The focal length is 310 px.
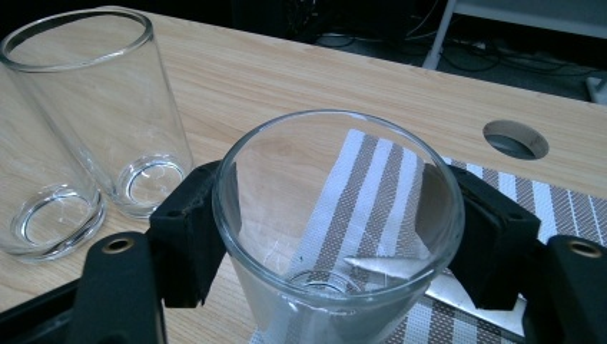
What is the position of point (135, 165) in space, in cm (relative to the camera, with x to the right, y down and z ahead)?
(-9.2, -0.4, 17.0)

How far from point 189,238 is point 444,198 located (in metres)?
0.062

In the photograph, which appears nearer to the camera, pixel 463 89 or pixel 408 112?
pixel 408 112

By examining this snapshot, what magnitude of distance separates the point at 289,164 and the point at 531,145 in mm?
253

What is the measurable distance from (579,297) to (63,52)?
0.719ft

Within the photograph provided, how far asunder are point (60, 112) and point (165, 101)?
0.046 metres

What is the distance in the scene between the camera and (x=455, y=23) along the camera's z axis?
1747mm

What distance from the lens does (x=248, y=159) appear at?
8.6 cm

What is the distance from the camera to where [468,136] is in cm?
25.9

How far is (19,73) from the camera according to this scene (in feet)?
0.402

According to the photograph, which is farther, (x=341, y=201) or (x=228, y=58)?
(x=228, y=58)

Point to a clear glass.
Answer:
(287, 187)

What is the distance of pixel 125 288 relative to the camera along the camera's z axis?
0.050 m

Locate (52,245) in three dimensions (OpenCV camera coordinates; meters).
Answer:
(-0.144, 0.042, 0.177)

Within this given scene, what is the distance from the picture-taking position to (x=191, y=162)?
210 mm

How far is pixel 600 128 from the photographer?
0.267 meters

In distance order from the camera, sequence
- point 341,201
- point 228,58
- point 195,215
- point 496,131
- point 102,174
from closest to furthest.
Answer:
1. point 195,215
2. point 341,201
3. point 102,174
4. point 496,131
5. point 228,58

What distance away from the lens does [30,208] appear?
0.205 meters
